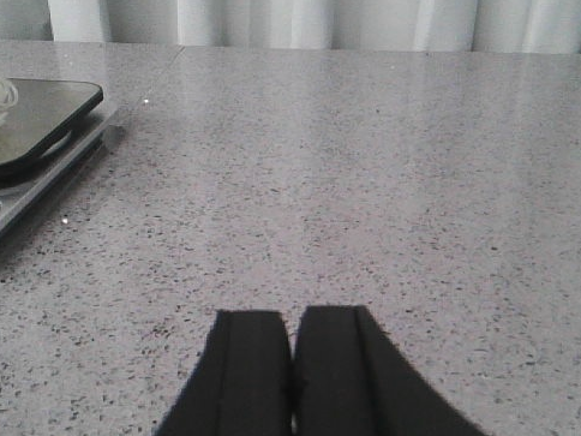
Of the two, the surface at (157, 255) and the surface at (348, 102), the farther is the surface at (348, 102).
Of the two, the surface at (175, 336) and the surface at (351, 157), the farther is the surface at (351, 157).
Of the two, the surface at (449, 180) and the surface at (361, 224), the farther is the surface at (449, 180).
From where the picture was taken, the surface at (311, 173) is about 38 cm away.
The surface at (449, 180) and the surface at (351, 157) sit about 7 cm from each other.
